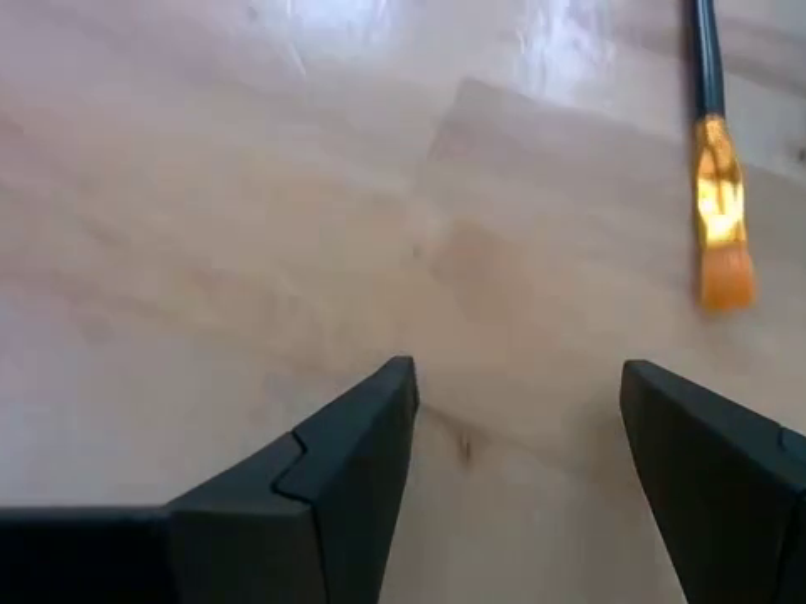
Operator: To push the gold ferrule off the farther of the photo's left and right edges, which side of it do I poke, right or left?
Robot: Right
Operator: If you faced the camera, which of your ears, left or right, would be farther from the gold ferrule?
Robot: Right
